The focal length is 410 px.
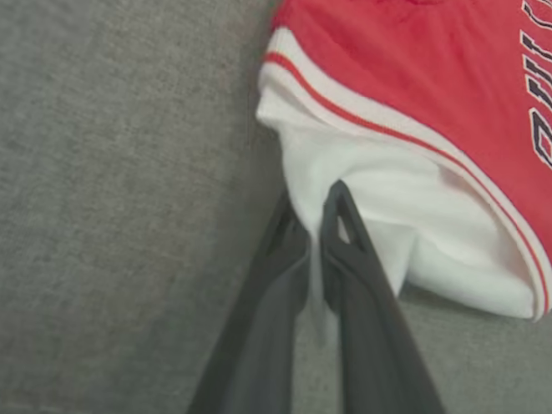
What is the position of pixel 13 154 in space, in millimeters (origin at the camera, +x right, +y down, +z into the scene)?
(-51, -10, 81)

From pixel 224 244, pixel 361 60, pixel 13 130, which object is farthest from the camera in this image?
pixel 361 60

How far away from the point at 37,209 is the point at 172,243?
0.028m

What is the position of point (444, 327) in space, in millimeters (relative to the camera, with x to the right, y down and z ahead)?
(61, 44, 148)

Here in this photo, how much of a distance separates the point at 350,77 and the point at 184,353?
0.093 metres

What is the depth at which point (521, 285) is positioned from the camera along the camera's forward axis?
15.0 centimetres

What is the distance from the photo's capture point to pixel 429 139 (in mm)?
139

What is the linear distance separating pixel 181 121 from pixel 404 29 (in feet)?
0.326

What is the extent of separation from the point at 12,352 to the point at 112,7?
0.077 m

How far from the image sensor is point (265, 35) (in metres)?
0.120

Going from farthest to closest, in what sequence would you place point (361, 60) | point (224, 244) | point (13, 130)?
1. point (361, 60)
2. point (224, 244)
3. point (13, 130)

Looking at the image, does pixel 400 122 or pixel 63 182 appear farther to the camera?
pixel 400 122

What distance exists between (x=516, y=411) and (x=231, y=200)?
15.0 centimetres

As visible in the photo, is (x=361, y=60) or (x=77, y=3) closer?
(x=77, y=3)

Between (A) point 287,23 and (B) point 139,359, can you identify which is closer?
(B) point 139,359

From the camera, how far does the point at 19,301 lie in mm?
82

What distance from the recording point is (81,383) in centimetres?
8.8

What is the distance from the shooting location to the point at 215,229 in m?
0.103

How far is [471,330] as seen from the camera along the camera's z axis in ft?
0.505

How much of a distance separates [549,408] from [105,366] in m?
0.189

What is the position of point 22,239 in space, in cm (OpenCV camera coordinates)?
(-4.9, 0.6, 8.3)

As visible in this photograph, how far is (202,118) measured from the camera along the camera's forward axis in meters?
0.104

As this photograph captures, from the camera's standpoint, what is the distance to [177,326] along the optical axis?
0.098 meters
